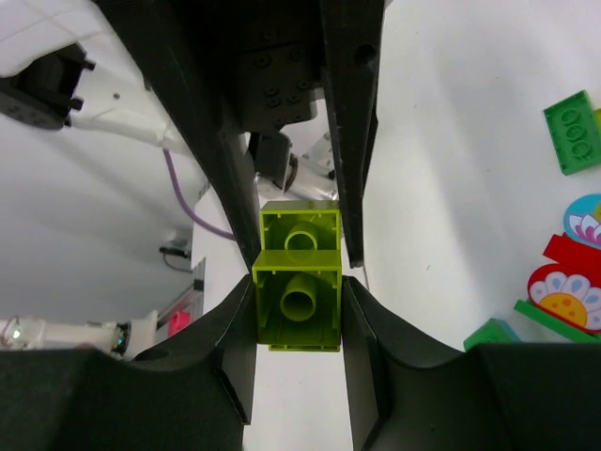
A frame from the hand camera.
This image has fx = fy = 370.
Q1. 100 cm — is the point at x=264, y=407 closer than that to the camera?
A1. Yes.

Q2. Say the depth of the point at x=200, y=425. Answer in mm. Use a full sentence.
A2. The range from the camera to the point at x=200, y=425 is 63 mm.

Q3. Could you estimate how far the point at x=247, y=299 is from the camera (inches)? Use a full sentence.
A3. The range from the camera to the point at x=247, y=299 is 4.6 in.

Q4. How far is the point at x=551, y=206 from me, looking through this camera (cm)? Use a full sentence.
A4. The point at x=551, y=206 sits 32.0 cm from the camera.

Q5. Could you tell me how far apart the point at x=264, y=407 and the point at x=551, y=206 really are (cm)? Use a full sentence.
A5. From the point at x=264, y=407 to the point at x=551, y=206 it is 48.2 cm.

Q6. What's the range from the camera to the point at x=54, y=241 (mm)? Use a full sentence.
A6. From the lens, the point at x=54, y=241 is about 1271 mm away.

